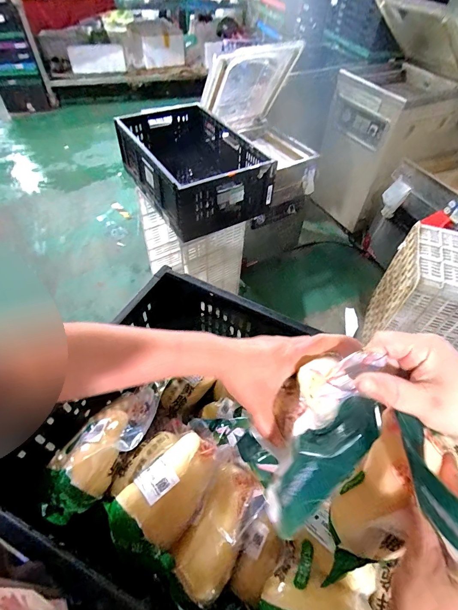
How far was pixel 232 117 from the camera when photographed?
1570 mm

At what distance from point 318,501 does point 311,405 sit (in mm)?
74

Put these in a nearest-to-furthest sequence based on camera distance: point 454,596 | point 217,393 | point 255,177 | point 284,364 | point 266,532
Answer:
point 454,596 < point 284,364 < point 266,532 < point 217,393 < point 255,177

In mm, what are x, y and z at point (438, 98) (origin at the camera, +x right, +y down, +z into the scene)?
(997, -982, 1515)

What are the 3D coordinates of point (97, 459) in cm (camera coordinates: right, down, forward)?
(-16.2, 19.1, 39.2)

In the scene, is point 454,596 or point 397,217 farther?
point 397,217

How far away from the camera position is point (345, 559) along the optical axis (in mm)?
320

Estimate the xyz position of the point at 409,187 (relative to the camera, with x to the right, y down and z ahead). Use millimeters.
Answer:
(873, -568, 1544)

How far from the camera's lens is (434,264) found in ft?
3.88

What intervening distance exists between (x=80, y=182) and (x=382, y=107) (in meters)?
2.16

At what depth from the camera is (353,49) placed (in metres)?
1.80

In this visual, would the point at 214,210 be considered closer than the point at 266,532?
No

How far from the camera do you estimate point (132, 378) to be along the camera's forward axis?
1.095 feet

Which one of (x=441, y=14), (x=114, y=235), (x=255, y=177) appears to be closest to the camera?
(x=255, y=177)

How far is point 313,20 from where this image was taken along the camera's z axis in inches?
77.38

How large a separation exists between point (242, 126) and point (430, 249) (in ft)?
3.56

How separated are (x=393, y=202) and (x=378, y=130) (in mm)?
365

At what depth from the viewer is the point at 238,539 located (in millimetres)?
380

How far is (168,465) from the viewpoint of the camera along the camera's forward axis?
0.39 metres

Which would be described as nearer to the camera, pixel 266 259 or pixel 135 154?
pixel 135 154

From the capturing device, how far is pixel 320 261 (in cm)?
220.6

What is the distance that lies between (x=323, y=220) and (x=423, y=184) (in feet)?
2.02

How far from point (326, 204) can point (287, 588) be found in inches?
77.11
